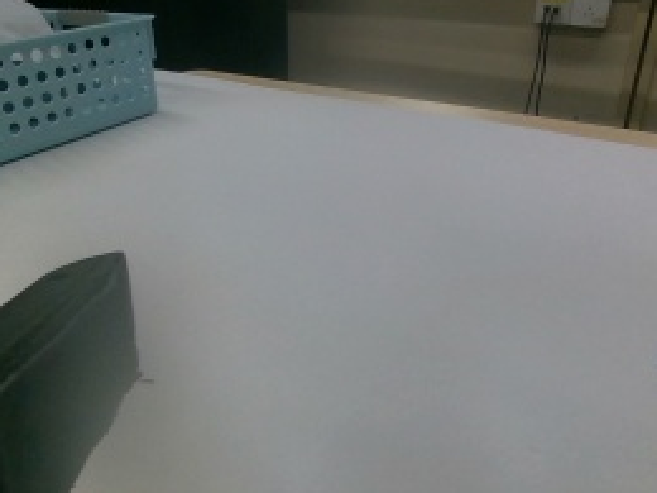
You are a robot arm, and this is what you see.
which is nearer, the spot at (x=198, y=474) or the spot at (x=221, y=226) spot at (x=198, y=474)
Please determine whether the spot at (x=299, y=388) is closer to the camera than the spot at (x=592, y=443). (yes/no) No
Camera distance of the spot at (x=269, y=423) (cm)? 18.8
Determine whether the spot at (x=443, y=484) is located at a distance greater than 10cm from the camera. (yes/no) Yes
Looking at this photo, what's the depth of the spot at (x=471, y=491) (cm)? 16.2
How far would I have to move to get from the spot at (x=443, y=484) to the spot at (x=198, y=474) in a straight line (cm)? 7.5
